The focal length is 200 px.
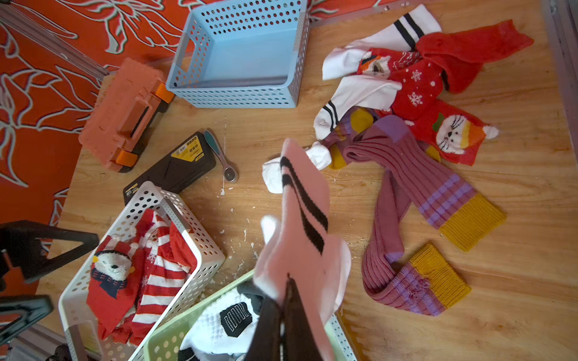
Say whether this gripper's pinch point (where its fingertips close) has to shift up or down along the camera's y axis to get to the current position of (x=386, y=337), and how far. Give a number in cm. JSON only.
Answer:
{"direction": "down", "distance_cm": 16.4}

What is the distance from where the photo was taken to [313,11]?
0.465 meters

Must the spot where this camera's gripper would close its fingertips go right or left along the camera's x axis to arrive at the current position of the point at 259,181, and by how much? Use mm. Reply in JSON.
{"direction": "left", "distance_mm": 48}

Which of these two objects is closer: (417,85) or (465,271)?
(465,271)

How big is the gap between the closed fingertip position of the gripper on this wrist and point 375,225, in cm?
25.1

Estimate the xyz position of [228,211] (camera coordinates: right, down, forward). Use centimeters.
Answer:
(-11.3, 6.8, 42.0)

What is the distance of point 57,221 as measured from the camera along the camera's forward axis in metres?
0.638

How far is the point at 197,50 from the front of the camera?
50.8 centimetres

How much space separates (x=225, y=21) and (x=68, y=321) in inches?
26.54

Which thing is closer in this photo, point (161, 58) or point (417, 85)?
point (417, 85)

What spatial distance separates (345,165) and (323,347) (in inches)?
11.55

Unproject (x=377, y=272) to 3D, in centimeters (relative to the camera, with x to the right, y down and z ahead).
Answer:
(13.5, 12.9, 28.9)

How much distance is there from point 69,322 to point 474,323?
67.1 cm

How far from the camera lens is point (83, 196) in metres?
0.589

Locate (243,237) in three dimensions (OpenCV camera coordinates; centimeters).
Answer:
(-7.7, 11.2, 39.5)

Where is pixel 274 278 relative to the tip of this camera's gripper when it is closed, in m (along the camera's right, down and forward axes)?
(-0.004, -0.011, -0.012)

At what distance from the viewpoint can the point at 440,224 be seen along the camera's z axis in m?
0.294

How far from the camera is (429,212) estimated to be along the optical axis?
0.299 meters

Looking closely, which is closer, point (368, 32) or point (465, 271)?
point (465, 271)

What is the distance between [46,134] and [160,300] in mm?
642

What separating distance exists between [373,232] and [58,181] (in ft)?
2.990

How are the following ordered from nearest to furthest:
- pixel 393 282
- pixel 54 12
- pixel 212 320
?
pixel 393 282
pixel 212 320
pixel 54 12

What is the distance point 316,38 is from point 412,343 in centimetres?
53.7

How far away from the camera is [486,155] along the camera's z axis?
0.301m

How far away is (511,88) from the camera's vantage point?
0.310m

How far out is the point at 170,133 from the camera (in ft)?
1.745

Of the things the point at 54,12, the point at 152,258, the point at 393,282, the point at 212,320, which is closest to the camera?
the point at 393,282
